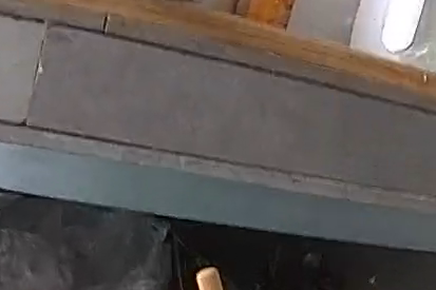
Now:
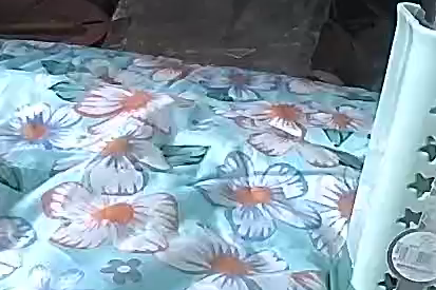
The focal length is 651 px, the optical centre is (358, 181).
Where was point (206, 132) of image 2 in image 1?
out of view
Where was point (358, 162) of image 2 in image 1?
out of view
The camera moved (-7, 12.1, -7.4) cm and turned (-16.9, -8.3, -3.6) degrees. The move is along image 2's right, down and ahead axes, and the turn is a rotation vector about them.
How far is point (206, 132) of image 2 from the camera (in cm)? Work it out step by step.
Match in image 1: out of view, so can't triangulate
Estimated depth ≈ 38.5 cm
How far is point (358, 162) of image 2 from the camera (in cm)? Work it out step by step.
Match in image 1: out of view, so can't triangulate
Estimated depth ≈ 39.5 cm
